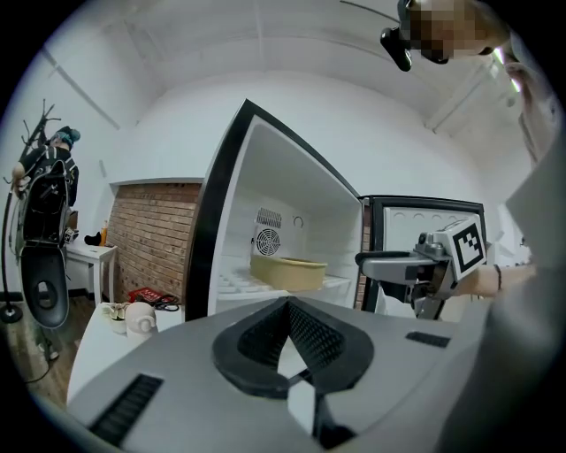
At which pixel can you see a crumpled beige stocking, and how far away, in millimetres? No crumpled beige stocking in view, so I can't say.
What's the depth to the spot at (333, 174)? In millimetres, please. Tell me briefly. The camera is 269 mm from the spot at (333, 174).
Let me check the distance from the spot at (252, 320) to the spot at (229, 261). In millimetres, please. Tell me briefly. 284 mm or so.
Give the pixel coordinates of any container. (287, 272)
